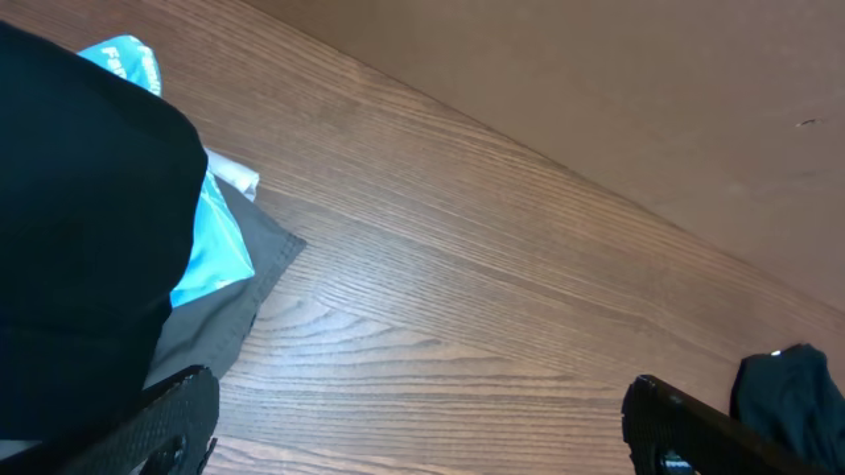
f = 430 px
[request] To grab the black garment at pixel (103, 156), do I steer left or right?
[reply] left
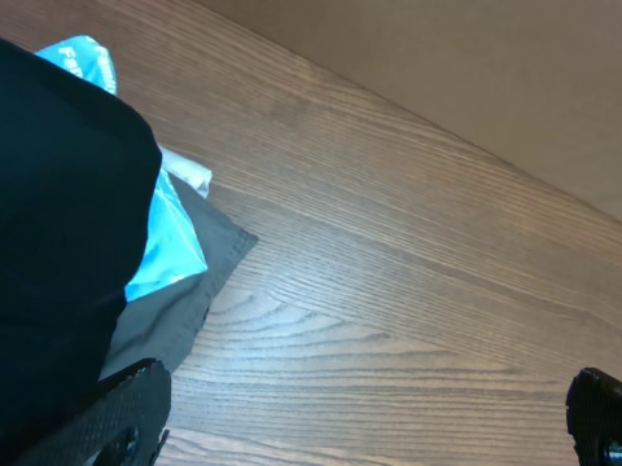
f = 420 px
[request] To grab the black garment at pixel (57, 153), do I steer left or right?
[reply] left
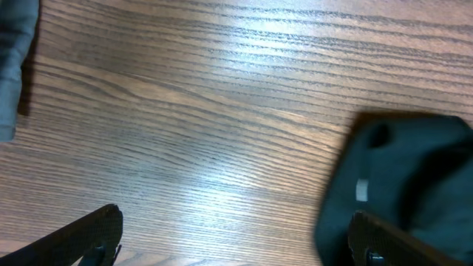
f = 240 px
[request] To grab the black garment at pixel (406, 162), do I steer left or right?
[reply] right
